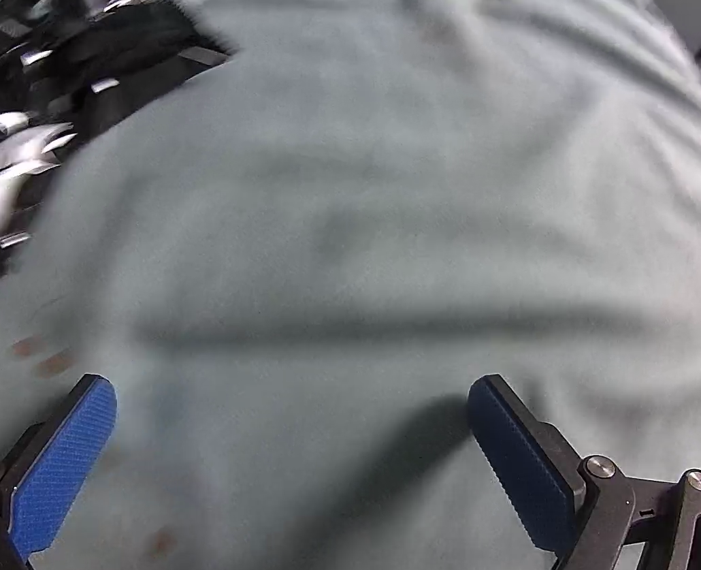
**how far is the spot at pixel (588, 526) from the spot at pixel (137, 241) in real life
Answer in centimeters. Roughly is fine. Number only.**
13

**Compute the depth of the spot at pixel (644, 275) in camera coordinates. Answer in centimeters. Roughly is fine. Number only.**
14

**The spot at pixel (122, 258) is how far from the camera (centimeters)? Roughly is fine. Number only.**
11

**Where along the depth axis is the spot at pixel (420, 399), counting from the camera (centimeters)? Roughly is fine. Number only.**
11

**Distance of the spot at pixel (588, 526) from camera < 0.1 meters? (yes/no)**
Yes

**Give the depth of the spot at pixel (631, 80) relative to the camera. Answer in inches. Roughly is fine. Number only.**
8

